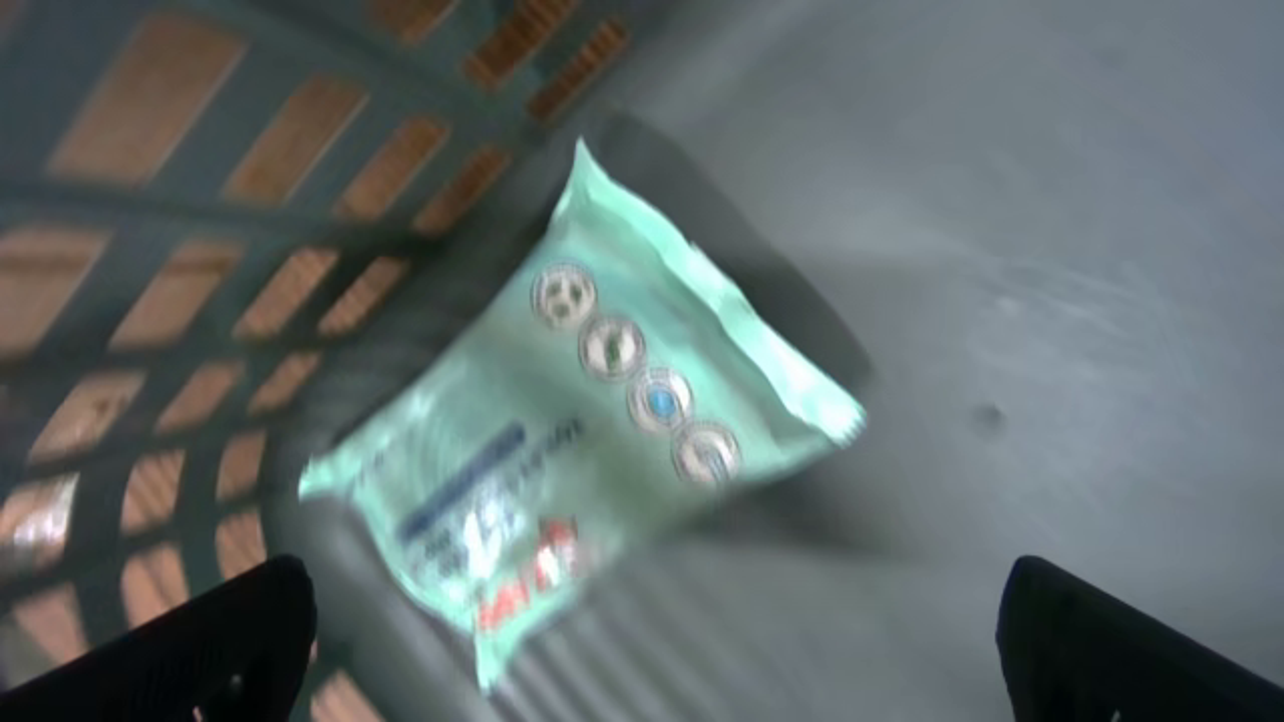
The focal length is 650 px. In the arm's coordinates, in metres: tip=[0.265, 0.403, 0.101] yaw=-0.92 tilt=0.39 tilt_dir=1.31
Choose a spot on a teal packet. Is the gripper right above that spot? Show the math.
Teal packet: at (616, 400)
Spot straight below the gripper: (696, 481)
Offset right in the image ≈ -0.017 m
Offset up in the image ≈ 0.018 m
Image right, in the arm's axes = (cos(yaw), sin(yaw)) = (cos(-0.92), sin(-0.92)) = (0.606, -0.796)
Image up, in the arm's axes = (-sin(yaw), cos(yaw)) = (0.796, 0.606)
Move = offset right × image right + offset up × image up = -0.017 × (0.606, -0.796) + 0.018 × (0.796, 0.606) = (0.004, 0.024) m
Target = tip + move = (0.265, 0.403) + (0.004, 0.024) = (0.269, 0.427) m
Length of the move = √(0.004² + 0.024²) = 0.024 m
Lined up (within 0.02 m)? 0.024 ≥ 0.02, so no
